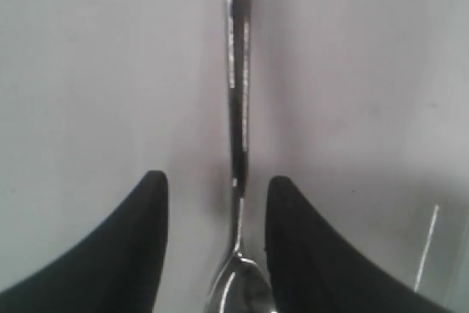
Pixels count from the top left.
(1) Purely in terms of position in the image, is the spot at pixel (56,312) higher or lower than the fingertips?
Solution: The spot at pixel (56,312) is lower in the image.
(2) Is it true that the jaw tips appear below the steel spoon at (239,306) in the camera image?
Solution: No.
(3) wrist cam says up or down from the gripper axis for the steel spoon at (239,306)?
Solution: Down in the wrist-cam view.
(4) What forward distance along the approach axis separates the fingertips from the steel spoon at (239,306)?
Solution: 2.5 cm ahead.
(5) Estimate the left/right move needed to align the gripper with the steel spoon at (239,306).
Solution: Probably 0.6 cm to the right.
